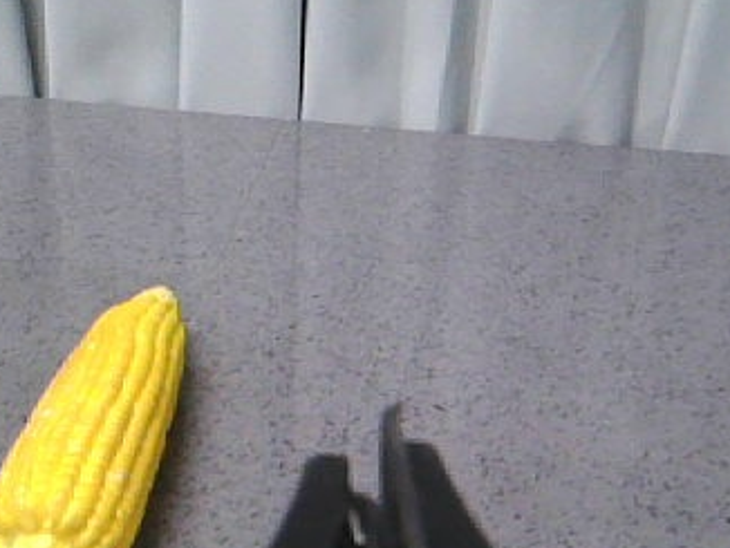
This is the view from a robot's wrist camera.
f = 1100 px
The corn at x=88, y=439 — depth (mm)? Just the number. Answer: 377
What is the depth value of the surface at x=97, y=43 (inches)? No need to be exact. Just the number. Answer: 32
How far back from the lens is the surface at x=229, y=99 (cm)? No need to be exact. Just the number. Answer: 82
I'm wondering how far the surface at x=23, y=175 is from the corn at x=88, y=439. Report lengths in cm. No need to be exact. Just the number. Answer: 36
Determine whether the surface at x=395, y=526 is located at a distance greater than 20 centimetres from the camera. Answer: no
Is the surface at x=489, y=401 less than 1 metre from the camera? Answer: yes
